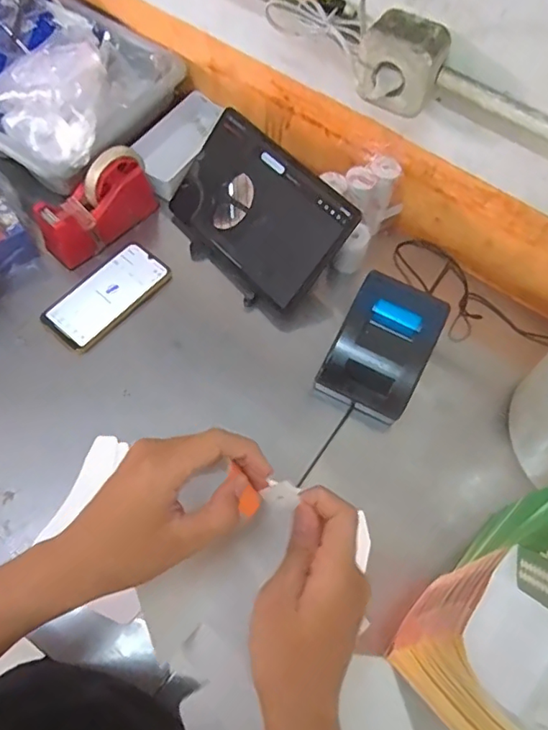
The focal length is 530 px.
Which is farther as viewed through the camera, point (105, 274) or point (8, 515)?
point (105, 274)

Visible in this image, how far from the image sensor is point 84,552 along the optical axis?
0.323 m

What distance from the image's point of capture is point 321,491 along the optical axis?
1.200ft

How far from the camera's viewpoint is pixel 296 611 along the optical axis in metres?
0.328

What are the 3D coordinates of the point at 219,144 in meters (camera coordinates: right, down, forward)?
(-0.075, -0.306, 0.740)

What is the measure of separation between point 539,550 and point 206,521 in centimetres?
30.1

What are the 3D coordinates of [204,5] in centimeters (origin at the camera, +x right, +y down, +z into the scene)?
(-9.4, -48.7, 72.2)

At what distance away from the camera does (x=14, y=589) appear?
12.98 inches

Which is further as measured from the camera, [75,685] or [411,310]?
[411,310]

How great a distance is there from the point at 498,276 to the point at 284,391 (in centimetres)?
34.2

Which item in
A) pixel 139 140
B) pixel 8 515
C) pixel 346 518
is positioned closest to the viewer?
pixel 346 518

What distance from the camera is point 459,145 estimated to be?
0.626 m

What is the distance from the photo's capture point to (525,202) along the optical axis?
2.104ft

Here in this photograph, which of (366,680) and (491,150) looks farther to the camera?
(491,150)

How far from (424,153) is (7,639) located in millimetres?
664

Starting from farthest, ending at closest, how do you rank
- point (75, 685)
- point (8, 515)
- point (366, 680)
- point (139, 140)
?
point (139, 140) → point (8, 515) → point (75, 685) → point (366, 680)

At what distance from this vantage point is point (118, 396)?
25.61 inches

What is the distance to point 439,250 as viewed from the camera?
78.7 cm

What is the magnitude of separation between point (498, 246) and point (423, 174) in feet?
0.452

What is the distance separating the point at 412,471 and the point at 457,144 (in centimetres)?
47.0

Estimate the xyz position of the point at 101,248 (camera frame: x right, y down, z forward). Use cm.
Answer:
(-24.4, -16.6, 75.6)

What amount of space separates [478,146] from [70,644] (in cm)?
80.5

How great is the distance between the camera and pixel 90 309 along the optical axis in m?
0.708
